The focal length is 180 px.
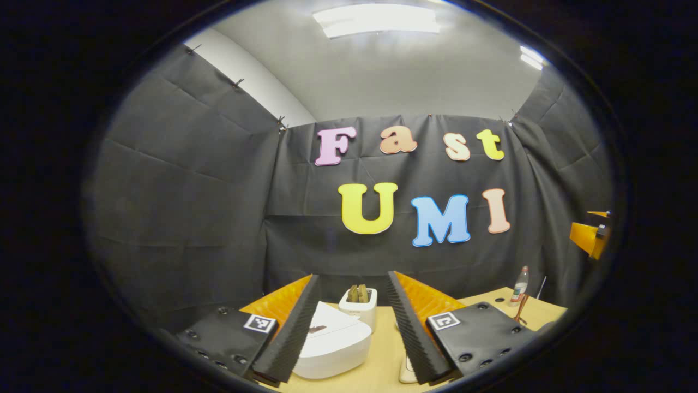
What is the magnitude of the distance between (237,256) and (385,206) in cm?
95.9

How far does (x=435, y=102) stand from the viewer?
2002mm

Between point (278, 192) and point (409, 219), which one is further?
point (278, 192)

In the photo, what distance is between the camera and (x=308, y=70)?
5.754 ft

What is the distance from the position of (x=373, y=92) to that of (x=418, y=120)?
1.535m

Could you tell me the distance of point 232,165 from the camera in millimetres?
878

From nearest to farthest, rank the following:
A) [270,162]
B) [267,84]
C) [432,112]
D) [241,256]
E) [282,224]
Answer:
[241,256] → [282,224] → [270,162] → [267,84] → [432,112]

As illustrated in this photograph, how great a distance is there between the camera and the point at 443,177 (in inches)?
36.92

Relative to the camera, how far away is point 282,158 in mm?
1285

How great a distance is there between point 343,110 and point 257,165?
216.8 centimetres

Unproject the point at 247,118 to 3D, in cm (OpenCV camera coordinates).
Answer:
(-73.6, -65.5, 96.8)

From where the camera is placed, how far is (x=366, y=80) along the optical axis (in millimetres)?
1892

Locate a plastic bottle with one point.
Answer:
(519, 284)

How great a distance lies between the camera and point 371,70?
168.3 cm

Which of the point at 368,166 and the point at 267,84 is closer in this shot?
the point at 368,166

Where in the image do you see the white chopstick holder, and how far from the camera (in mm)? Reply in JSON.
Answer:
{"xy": [360, 308], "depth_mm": 498}

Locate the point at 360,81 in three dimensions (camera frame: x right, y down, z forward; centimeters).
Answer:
(14.8, -189.0, 192.4)

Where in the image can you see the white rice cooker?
[332,344]

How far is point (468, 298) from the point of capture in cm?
65.5

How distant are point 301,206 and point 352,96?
7.325 ft
